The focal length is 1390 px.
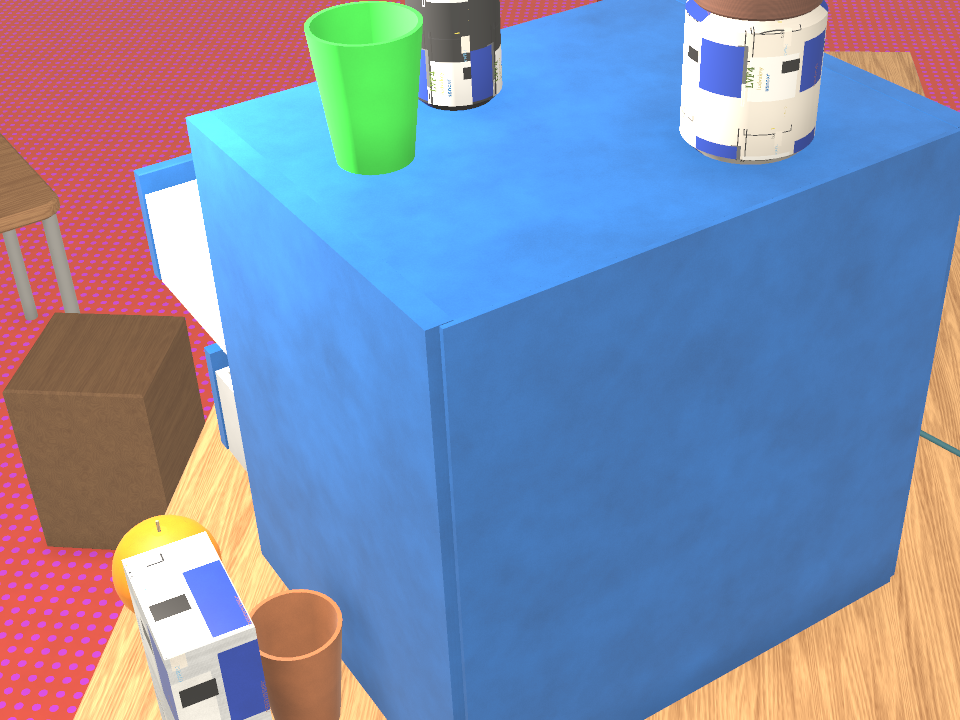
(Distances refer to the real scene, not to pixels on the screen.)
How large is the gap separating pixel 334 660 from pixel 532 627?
6.32 inches

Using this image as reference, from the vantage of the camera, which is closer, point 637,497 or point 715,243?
point 715,243

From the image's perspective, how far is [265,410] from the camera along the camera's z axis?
98.4 centimetres

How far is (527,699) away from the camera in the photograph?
0.890 metres

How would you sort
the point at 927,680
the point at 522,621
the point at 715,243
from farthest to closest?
the point at 927,680, the point at 522,621, the point at 715,243

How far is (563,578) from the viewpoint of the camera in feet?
2.787

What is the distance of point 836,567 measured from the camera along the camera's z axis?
1024mm

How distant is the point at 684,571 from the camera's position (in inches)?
36.14

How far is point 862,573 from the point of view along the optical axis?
1.050 meters

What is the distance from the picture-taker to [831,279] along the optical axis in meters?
0.853

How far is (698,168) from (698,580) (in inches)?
11.11

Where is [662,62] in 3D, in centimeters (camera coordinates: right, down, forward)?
(12.5, -20.4, 95.4)

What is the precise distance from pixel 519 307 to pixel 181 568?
0.319 m

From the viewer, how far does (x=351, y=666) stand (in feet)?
3.345

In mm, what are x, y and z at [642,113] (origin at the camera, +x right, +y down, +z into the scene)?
(104, -157, 890)

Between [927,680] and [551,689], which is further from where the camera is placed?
[927,680]

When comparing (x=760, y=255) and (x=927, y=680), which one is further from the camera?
(x=927, y=680)

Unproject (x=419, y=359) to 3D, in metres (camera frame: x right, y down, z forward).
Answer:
(-0.031, 0.000, 0.714)

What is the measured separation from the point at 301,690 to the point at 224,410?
0.323 metres

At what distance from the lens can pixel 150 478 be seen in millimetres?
2372

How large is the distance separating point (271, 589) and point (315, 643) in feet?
0.408

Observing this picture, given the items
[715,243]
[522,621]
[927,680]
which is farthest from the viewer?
[927,680]

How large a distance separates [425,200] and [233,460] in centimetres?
50.0
